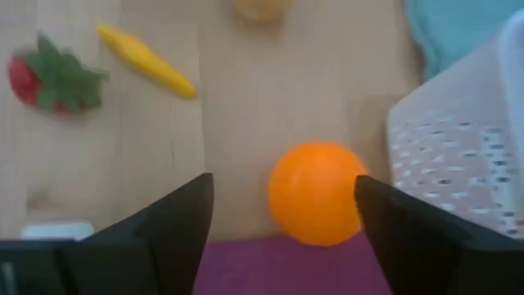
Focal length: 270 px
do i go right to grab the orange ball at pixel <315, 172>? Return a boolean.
true
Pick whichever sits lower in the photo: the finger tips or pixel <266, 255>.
Pixel <266, 255> is lower in the photo.
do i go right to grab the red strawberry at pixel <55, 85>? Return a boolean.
false
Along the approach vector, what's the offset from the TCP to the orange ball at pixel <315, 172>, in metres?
Approximately 0.015 m.
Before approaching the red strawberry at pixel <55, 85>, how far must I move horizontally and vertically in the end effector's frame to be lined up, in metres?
It's 0.113 m to the left and 0.038 m up.
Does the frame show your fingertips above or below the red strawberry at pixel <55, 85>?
In the frame, the fingertips are below the red strawberry at pixel <55, 85>.
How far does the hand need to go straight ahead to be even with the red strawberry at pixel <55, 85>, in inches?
I'd say 1.4 in.
